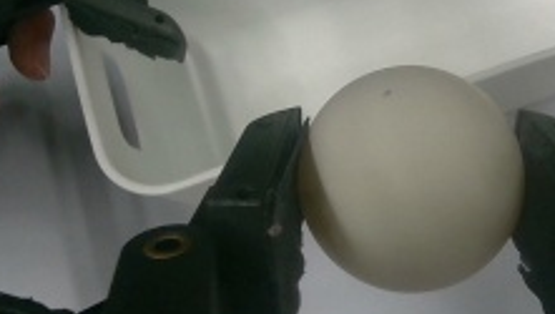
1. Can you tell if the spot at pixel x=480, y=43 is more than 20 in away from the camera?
No.
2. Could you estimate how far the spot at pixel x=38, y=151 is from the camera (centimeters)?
29 cm.
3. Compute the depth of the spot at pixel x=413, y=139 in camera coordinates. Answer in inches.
3 in.
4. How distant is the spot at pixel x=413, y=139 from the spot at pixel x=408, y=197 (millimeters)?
8 mm.
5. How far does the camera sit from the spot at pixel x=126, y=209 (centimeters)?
28 cm.
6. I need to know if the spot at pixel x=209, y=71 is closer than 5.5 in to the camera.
No.
